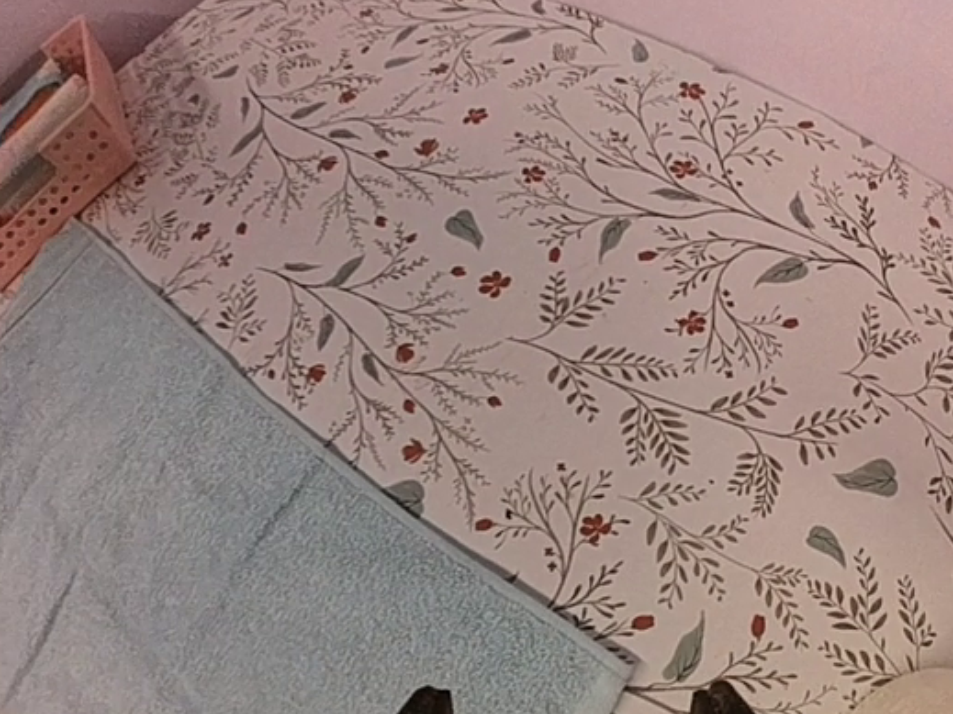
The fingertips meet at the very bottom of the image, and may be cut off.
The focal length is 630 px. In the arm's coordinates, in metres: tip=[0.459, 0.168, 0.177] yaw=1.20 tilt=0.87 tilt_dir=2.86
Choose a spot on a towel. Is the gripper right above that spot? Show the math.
Towel: pixel (212, 612)
Where the gripper would land: (613, 677)
Offset right in the picture ≈ -0.205 m
Offset up in the picture ≈ 0.022 m
Picture right, in the arm's axes = (cos(yaw), sin(yaw)) = (cos(1.20), sin(1.20)) = (0.362, 0.932)
Picture up, in the arm's axes = (-sin(yaw), cos(yaw)) = (-0.932, 0.362)
Move = offset right × picture right + offset up × picture up = -0.205 × (0.362, 0.932) + 0.022 × (-0.932, 0.362) = (-0.095, -0.183) m
Target = tip + move = (0.459, 0.168) + (-0.095, -0.183) = (0.364, -0.015) m
Distance to move = √((-0.095)² + (-0.183)²) = 0.206 m
Lined up (within 0.02 m)? 0.206 ≥ 0.02, so no
